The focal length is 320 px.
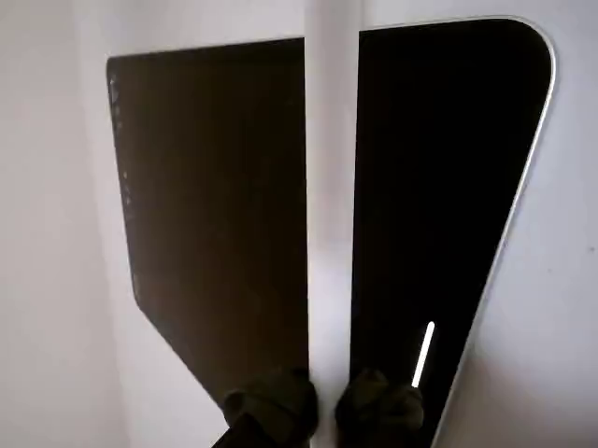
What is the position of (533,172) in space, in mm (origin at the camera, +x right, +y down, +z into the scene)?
(59, -17, 74)

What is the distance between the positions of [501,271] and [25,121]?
42.3cm

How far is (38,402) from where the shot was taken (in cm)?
43.9

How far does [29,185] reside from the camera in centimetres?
35.3

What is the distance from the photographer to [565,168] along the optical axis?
0.070 m

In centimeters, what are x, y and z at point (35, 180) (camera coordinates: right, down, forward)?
(-25.9, -7.1, 35.5)

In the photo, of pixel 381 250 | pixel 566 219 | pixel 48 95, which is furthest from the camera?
pixel 48 95

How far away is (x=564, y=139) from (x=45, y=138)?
423mm

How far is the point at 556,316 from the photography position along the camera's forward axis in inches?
3.02

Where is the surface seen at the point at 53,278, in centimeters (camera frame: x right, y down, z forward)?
(-26.9, 4.1, 40.0)

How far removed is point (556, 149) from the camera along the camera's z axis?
0.230ft

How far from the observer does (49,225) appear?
37.7 cm

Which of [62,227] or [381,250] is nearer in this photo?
[381,250]

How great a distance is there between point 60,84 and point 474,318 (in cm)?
41.7

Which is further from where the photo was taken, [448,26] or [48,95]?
[48,95]

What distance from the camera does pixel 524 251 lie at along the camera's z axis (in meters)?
0.079

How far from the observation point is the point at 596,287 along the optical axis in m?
0.070

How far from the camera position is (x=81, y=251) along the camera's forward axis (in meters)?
0.403

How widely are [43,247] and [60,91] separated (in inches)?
6.90

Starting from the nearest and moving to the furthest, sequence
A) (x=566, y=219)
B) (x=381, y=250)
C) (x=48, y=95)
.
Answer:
(x=566, y=219) → (x=381, y=250) → (x=48, y=95)

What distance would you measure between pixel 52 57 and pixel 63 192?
13.9cm

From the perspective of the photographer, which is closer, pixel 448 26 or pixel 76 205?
pixel 448 26
